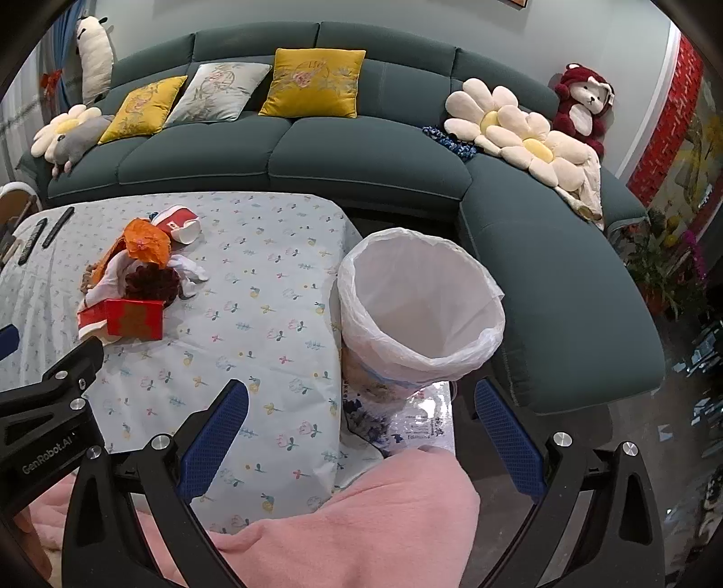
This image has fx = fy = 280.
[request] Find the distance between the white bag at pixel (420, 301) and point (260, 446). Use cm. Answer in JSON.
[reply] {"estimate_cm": 41.3}
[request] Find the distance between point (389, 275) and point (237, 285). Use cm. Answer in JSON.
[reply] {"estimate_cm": 27.7}
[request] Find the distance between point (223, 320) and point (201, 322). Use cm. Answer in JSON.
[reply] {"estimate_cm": 3.3}
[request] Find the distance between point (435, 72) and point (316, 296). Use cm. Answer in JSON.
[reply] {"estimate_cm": 142.7}
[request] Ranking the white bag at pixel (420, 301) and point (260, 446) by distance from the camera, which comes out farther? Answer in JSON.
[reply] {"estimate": "white bag at pixel (420, 301)"}
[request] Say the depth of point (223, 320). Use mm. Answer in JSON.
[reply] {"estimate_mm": 346}
